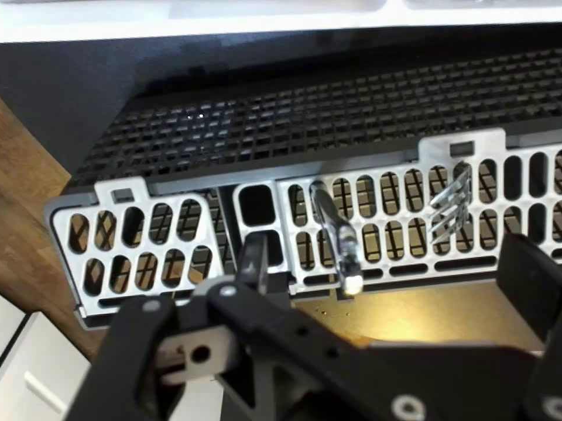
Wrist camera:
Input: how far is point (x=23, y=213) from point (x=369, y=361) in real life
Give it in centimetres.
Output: 164.4 centimetres
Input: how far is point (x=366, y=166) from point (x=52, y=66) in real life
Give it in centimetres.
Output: 25.2 centimetres
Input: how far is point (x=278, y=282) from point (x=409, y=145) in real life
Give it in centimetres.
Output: 10.4 centimetres
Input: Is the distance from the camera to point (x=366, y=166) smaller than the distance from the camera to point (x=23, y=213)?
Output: Yes
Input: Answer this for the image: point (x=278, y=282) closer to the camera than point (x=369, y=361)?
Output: No
